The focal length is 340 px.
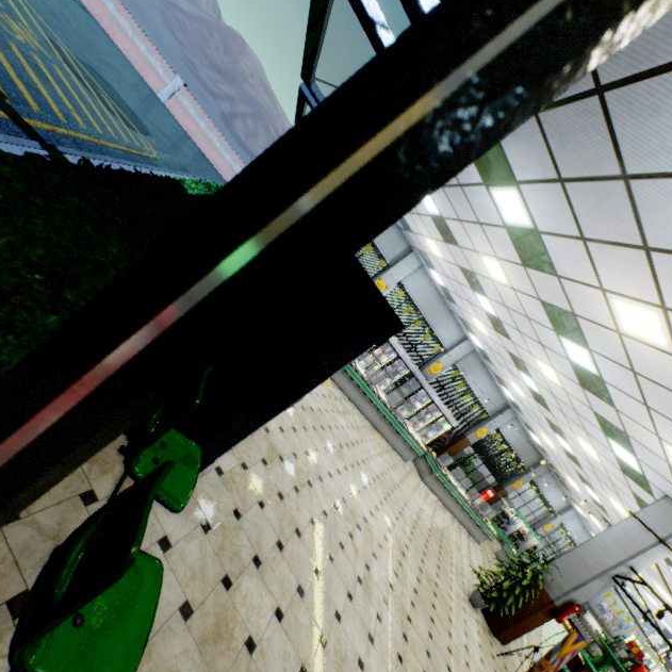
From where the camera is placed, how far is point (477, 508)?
46.0 ft

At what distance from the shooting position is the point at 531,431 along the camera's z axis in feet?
56.6

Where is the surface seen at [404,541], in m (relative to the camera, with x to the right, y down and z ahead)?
(1.33, 4.03, 6.68)

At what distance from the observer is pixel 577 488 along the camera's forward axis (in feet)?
53.7

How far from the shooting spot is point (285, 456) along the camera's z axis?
4775 mm

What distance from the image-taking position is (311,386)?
282 cm

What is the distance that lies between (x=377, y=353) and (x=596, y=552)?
9155mm

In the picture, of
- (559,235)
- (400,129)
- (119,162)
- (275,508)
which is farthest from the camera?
(119,162)

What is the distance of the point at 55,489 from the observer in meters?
2.05

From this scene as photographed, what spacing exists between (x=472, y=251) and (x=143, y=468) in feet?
27.4

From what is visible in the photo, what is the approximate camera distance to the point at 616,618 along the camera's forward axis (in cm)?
2454

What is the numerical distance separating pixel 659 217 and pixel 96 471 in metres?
5.44

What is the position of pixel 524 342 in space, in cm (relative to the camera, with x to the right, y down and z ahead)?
(519, 18, 943)

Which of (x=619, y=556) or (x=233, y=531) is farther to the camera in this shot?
(x=619, y=556)

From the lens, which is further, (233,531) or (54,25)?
(54,25)

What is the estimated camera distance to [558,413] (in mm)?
11025

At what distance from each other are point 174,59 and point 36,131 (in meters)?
97.4

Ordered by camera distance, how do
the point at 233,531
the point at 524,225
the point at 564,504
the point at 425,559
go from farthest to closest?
the point at 564,504 → the point at 425,559 → the point at 524,225 → the point at 233,531

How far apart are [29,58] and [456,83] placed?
9.75 metres

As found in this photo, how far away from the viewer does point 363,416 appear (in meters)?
10.7

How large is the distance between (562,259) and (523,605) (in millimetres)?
7803

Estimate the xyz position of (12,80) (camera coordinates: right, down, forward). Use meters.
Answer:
(-4.93, -3.89, 5.16)
